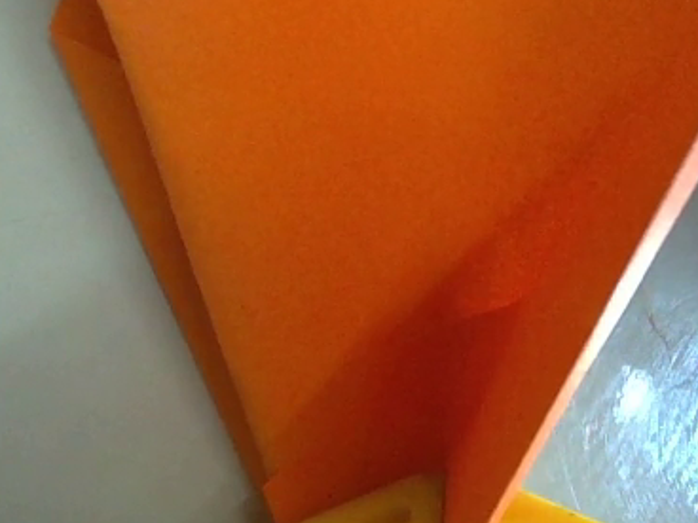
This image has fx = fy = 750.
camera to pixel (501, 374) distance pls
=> 7.7 cm.
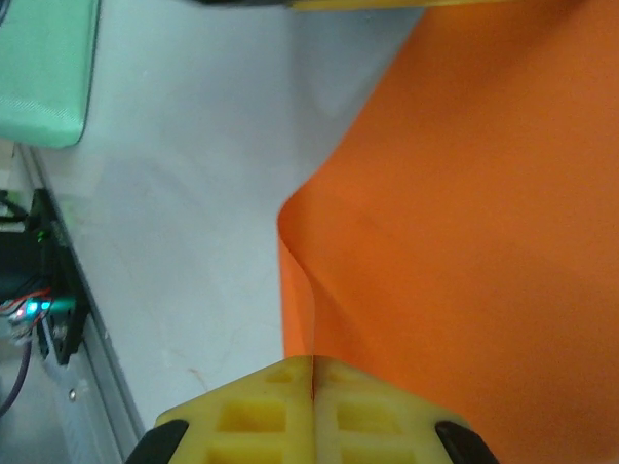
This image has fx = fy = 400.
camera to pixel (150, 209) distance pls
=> 23.1 cm.
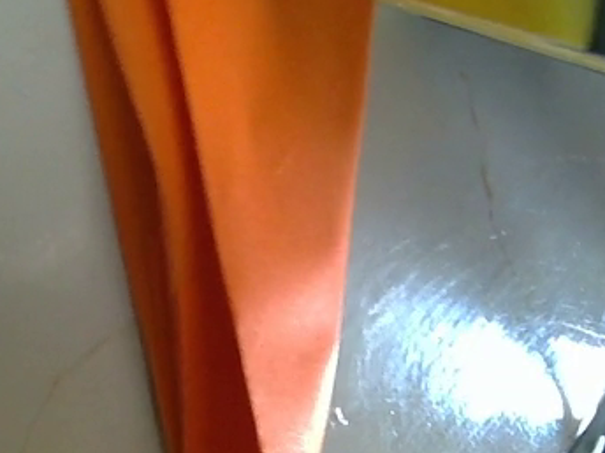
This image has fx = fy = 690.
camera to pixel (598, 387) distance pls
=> 25.5 cm.
